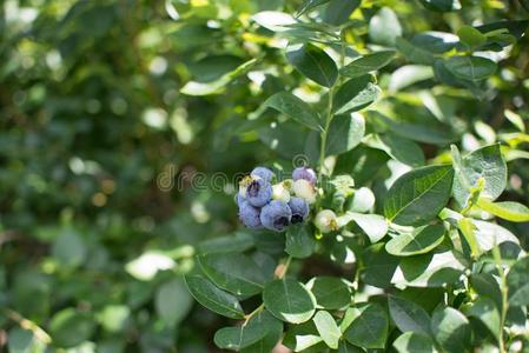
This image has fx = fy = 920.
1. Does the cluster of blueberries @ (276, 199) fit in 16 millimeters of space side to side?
nope
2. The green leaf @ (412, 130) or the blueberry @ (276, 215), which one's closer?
the blueberry
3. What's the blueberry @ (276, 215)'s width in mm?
approximately 14 millimeters
